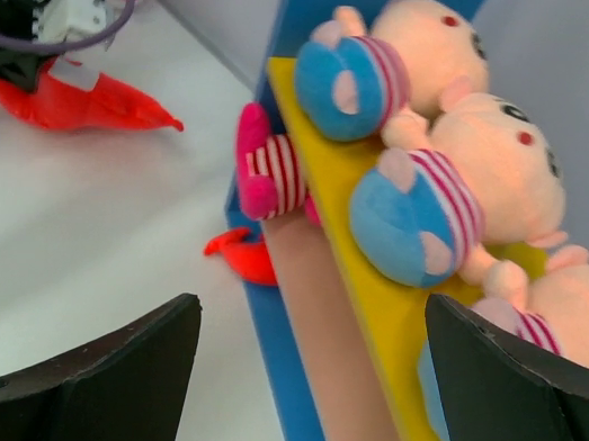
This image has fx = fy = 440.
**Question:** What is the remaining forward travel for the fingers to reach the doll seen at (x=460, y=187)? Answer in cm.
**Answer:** 13.6 cm

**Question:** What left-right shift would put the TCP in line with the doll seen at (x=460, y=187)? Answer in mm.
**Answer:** right 95 mm

